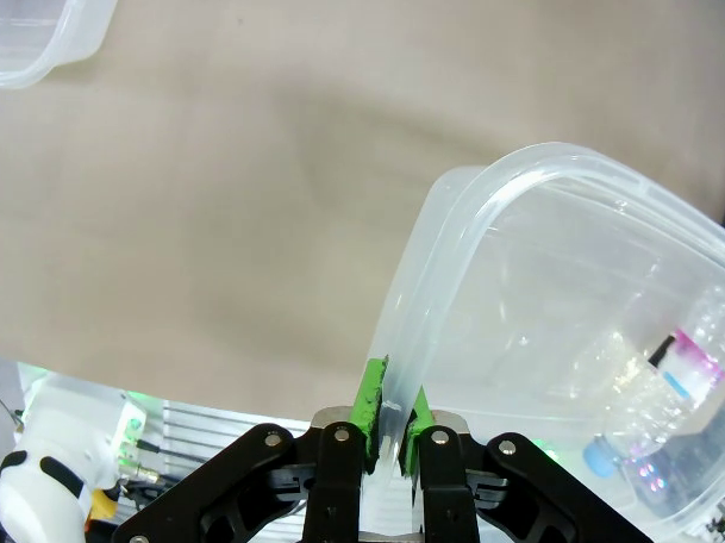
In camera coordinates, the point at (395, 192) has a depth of 13 inches.
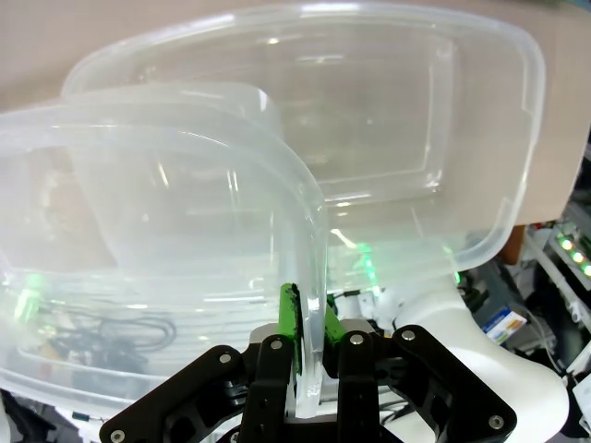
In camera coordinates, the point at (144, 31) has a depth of 9 inches.
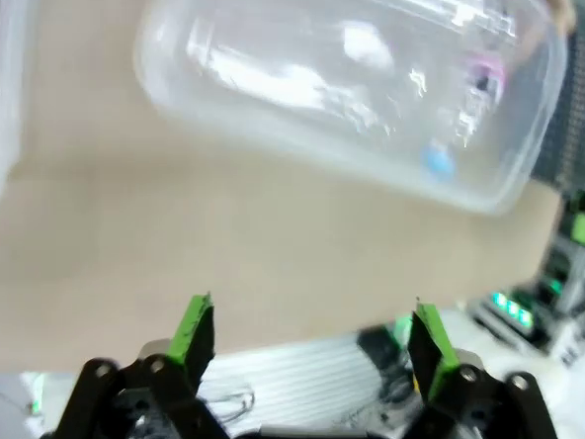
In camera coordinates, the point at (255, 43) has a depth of 14 inches.
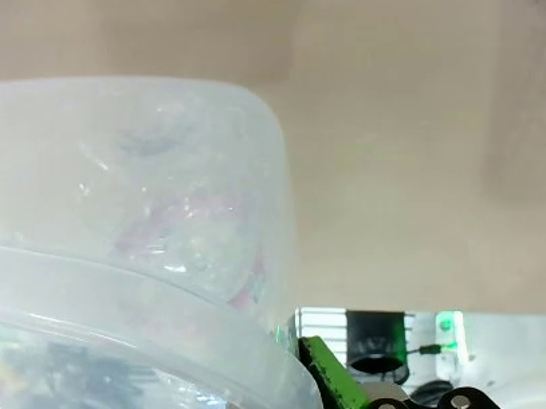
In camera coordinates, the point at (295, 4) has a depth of 10 inches.
